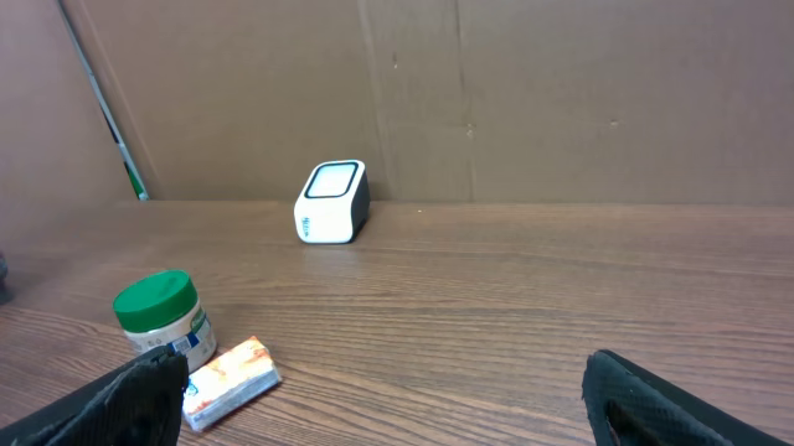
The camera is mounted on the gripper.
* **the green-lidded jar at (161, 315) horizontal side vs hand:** left
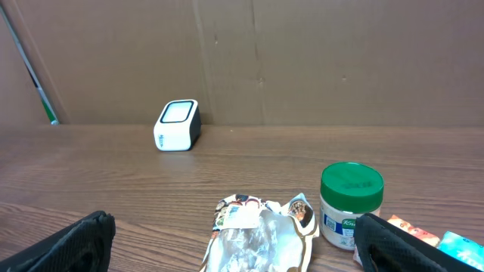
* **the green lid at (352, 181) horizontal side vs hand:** right
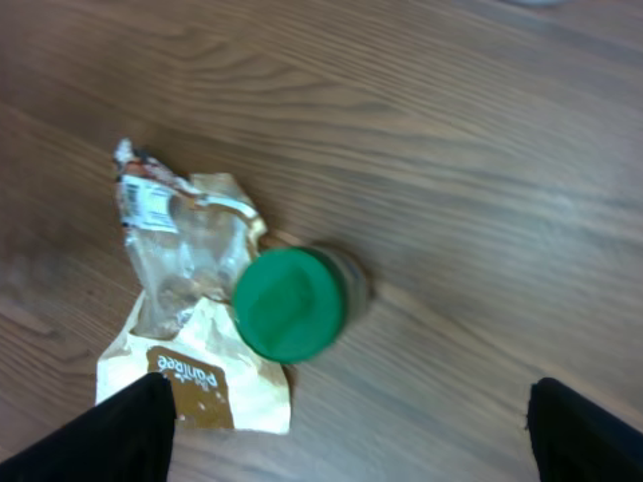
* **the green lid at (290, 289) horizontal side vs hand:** left
